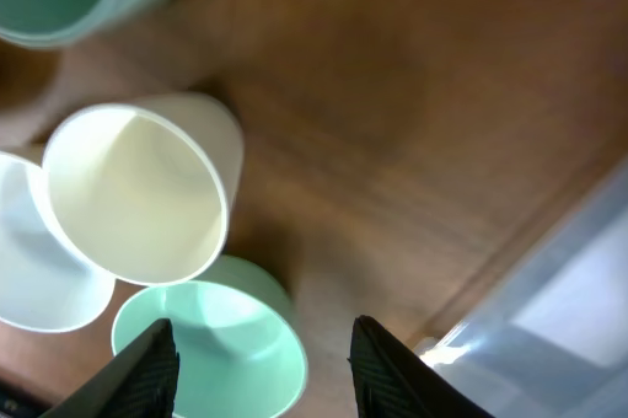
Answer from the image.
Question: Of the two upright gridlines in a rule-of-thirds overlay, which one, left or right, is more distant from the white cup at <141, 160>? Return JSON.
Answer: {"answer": "right"}

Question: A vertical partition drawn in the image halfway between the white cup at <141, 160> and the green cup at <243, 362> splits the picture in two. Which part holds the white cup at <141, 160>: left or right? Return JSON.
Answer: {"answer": "left"}

